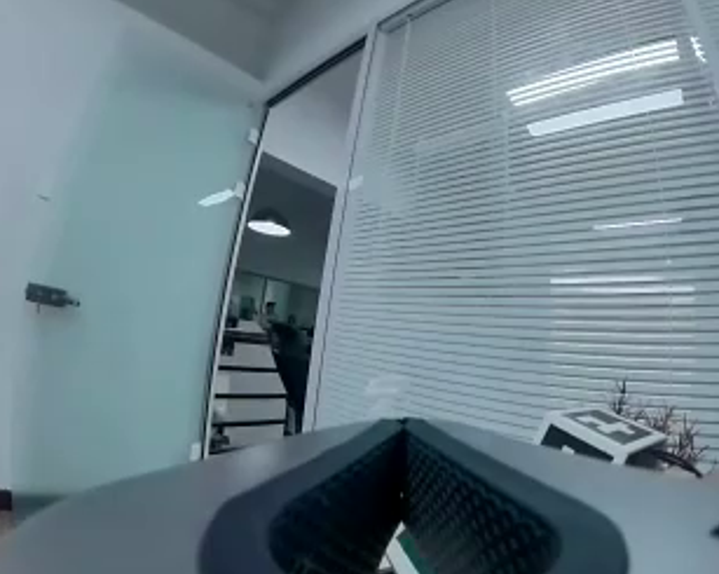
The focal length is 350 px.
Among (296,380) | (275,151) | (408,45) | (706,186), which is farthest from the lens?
(275,151)

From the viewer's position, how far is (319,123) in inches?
96.65

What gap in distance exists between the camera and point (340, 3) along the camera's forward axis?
63.85 inches

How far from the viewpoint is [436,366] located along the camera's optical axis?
847 millimetres

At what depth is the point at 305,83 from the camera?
176.1 centimetres

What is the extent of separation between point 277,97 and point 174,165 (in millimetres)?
737

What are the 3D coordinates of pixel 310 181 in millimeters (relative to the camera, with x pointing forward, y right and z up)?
(2597, -381, 792)

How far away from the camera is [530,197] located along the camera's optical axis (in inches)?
29.53

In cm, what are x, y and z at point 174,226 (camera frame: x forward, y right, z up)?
(170.8, -94.8, 29.6)

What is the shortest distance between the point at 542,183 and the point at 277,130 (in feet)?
6.718

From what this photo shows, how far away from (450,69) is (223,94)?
1449 millimetres

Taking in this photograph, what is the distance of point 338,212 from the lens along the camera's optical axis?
1.214 m

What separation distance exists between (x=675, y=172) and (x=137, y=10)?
2.485 m

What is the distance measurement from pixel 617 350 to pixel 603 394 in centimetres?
8.9

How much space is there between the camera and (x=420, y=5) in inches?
45.83

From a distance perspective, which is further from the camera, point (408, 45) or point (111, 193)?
point (111, 193)

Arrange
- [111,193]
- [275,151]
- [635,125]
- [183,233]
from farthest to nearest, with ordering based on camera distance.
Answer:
1. [275,151]
2. [183,233]
3. [111,193]
4. [635,125]

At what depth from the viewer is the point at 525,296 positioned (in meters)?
0.721

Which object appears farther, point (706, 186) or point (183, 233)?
point (183, 233)

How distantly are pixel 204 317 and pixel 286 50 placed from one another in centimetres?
168.7

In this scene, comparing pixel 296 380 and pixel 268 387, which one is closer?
pixel 296 380

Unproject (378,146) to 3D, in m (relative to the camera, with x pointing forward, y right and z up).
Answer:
(1.171, 0.059, 0.491)

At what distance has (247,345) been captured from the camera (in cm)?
230.2
